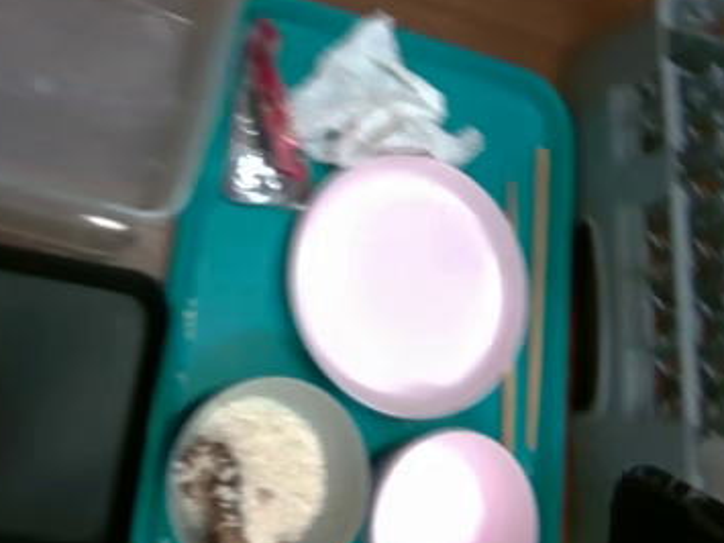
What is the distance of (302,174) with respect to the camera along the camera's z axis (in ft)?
1.514

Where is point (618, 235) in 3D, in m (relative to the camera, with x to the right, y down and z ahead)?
(0.193, -0.027, 0.523)

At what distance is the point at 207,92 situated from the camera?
352mm

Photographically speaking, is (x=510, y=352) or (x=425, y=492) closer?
(x=425, y=492)

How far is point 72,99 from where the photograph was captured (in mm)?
409

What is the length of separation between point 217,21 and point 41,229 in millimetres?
163

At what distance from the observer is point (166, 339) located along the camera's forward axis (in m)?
0.397

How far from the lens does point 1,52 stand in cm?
39.5

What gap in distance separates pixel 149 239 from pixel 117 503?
16.3 cm

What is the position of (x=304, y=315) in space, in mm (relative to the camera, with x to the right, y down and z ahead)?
(-39, 29, 446)

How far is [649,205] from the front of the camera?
0.504 meters

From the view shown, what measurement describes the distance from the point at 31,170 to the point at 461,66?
0.334 meters

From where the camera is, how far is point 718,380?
581 millimetres

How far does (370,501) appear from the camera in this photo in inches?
16.67

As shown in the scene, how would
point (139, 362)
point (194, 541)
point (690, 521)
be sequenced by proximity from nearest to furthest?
point (690, 521) < point (194, 541) < point (139, 362)

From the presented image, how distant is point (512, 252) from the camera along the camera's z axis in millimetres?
513

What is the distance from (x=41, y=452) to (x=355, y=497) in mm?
190

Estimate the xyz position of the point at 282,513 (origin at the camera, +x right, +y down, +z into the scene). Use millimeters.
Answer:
(-50, 150, 410)

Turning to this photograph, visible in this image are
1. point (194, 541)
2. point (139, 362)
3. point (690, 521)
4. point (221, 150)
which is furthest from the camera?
point (221, 150)

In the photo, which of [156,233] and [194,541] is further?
[156,233]

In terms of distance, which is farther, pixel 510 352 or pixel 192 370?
pixel 510 352

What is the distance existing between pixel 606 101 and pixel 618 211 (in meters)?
0.092

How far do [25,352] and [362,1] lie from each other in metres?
0.357
